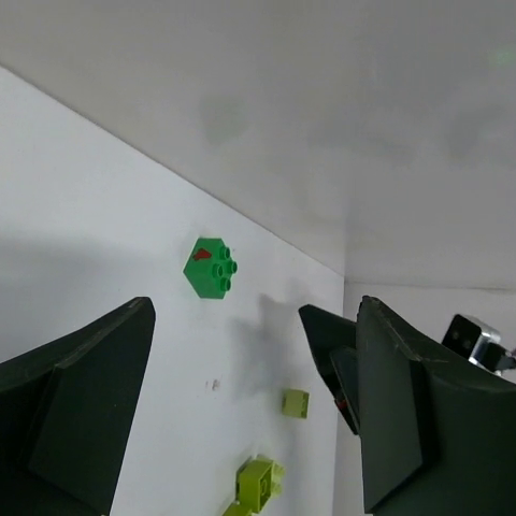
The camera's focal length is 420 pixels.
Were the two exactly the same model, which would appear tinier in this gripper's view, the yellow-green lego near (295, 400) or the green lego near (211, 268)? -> the yellow-green lego
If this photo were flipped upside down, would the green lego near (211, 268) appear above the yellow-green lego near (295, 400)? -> no
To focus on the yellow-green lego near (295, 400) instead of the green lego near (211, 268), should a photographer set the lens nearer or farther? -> farther
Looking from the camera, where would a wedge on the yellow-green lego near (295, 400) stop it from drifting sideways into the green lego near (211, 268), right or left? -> left
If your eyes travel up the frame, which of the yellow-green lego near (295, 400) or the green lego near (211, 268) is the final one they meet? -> the green lego
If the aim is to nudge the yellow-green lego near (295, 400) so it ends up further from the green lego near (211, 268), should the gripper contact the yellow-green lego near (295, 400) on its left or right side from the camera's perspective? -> left
